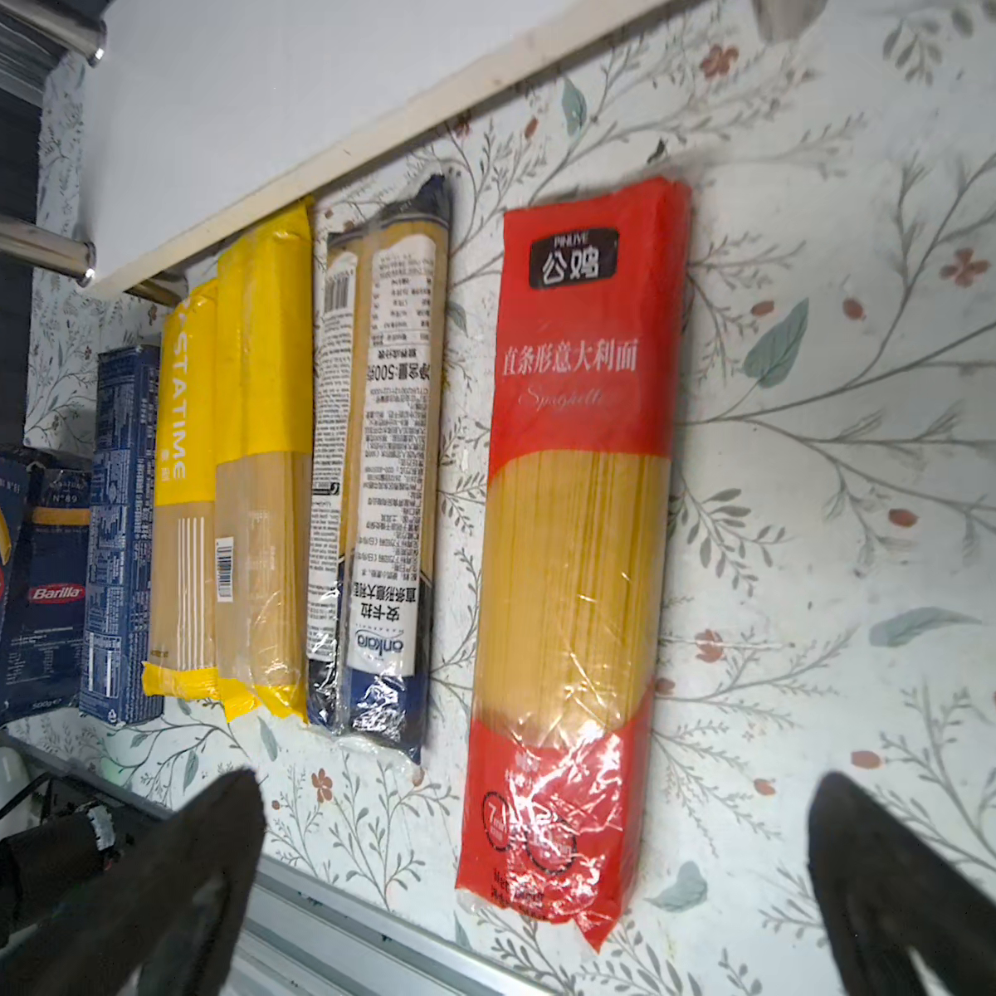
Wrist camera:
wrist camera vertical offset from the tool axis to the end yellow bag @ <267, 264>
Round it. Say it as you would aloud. five centimetres up
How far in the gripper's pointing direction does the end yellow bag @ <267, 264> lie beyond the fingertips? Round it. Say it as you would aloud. thirty-one centimetres
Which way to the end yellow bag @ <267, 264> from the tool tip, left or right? left
